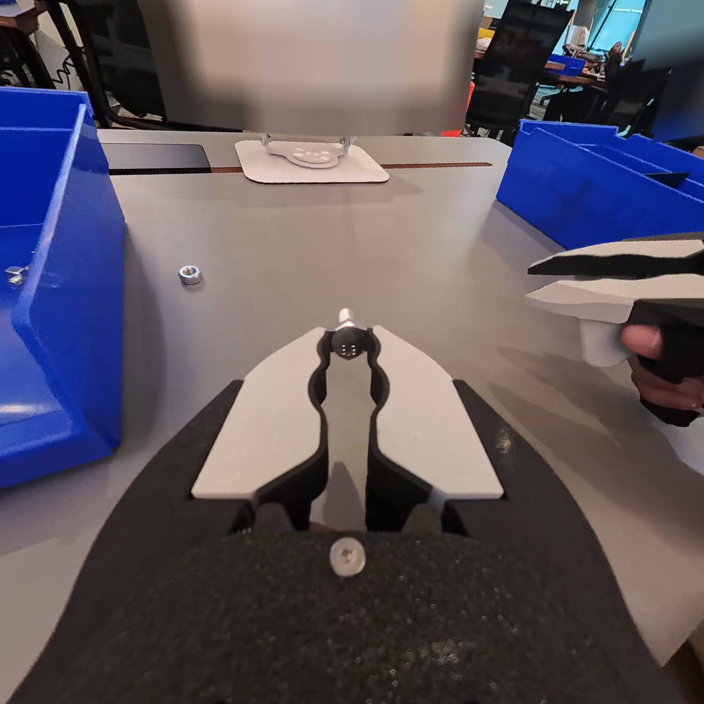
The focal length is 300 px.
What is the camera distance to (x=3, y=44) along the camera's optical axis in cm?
112.9

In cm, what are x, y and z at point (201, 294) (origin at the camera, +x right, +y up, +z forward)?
(-13.1, 5.0, 25.6)

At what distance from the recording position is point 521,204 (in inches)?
17.49

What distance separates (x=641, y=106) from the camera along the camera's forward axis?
2.56 metres

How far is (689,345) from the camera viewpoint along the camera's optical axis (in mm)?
160

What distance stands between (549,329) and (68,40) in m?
2.69

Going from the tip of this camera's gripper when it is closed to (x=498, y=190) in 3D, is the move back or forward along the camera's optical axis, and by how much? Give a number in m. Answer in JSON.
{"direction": "forward", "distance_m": 0.334}

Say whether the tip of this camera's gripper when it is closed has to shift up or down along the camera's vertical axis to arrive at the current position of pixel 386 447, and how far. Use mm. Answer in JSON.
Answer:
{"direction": "down", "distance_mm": 33}

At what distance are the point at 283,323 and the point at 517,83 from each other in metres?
3.09

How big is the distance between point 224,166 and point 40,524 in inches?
18.13

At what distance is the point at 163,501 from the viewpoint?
61 millimetres

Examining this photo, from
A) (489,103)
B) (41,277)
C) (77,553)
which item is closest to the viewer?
(41,277)

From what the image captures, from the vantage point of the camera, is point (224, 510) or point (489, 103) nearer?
point (224, 510)

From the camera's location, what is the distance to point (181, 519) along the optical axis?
0.06m

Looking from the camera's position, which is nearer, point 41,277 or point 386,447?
point 386,447

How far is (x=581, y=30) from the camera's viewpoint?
2.76 meters

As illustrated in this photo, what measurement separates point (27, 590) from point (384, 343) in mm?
185

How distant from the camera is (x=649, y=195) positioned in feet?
0.99

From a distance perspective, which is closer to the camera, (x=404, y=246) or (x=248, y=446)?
(x=248, y=446)

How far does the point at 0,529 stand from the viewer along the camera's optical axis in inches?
5.44

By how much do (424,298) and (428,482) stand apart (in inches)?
9.81

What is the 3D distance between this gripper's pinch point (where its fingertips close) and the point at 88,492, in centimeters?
15.8

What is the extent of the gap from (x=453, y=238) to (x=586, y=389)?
0.23 m

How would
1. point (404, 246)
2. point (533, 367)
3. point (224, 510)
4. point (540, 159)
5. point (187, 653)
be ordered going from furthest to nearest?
1. point (540, 159)
2. point (404, 246)
3. point (533, 367)
4. point (224, 510)
5. point (187, 653)

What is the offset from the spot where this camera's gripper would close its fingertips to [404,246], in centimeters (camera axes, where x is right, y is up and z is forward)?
(6.4, 11.7, 21.1)

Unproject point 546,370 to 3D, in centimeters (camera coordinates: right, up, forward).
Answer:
(16.6, -1.6, 25.2)

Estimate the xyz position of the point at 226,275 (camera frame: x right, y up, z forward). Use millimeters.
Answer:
(-117, 71, 277)
